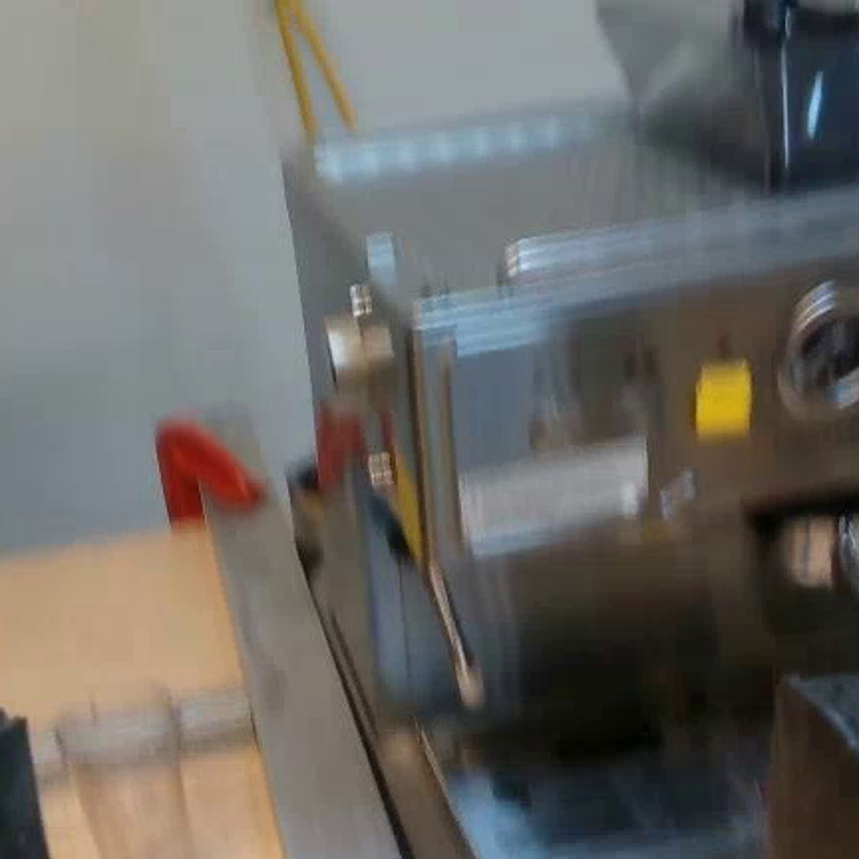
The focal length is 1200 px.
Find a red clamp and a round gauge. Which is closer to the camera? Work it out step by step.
Red clamp: pixel (195, 462), depth ≈ 85.0 cm
Round gauge: pixel (842, 346), depth ≈ 42.4 cm
Depths: 42.4 < 85.0
Closer to the camera: round gauge
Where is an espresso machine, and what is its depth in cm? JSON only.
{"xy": [655, 356], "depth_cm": 40.5}
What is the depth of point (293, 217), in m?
0.57
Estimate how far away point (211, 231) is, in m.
1.30
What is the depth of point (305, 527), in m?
0.78
